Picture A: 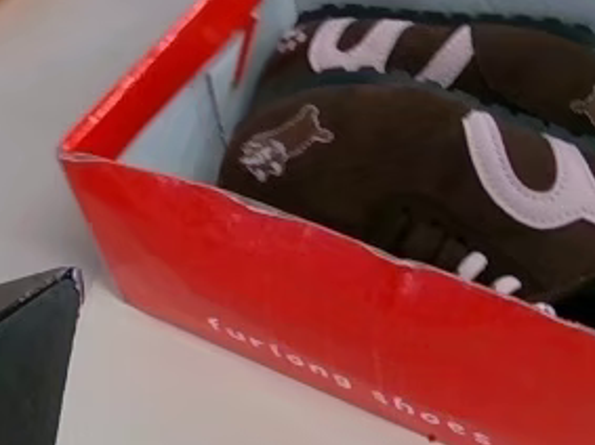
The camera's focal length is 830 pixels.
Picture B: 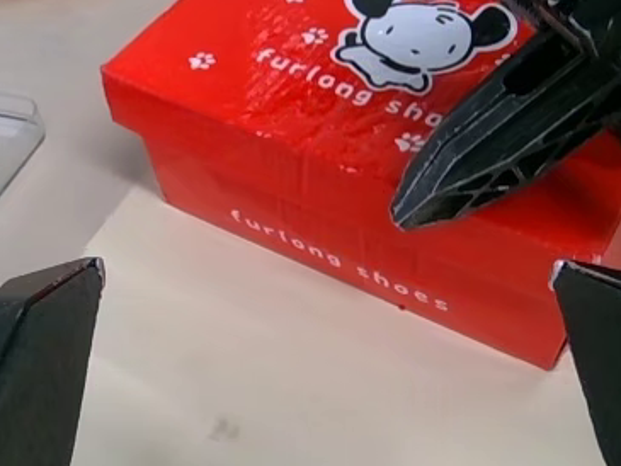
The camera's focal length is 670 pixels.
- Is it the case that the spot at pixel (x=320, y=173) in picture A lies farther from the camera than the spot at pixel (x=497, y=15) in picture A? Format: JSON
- {"result": false}
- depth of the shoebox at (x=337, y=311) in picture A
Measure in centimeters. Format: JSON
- {"result_cm": 23.8}
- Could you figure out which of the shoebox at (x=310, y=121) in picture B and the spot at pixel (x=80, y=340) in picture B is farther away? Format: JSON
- {"result": "shoebox at (x=310, y=121) in picture B"}
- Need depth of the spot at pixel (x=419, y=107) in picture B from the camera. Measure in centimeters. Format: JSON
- {"result_cm": 24.4}
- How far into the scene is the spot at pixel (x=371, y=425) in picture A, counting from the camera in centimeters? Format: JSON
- {"result_cm": 27.2}
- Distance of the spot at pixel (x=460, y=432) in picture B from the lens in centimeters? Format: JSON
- {"result_cm": 24.5}
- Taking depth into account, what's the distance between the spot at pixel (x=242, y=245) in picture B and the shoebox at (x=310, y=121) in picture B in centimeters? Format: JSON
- {"result_cm": 8.3}
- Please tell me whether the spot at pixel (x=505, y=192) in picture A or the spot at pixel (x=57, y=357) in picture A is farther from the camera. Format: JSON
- {"result": "spot at pixel (x=505, y=192) in picture A"}
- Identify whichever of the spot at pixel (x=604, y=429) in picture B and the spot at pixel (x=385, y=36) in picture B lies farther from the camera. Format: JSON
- {"result": "spot at pixel (x=385, y=36) in picture B"}
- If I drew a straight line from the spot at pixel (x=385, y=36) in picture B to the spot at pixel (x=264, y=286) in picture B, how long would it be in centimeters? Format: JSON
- {"result_cm": 11.5}
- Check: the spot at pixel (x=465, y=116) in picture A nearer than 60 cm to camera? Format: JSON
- {"result": true}
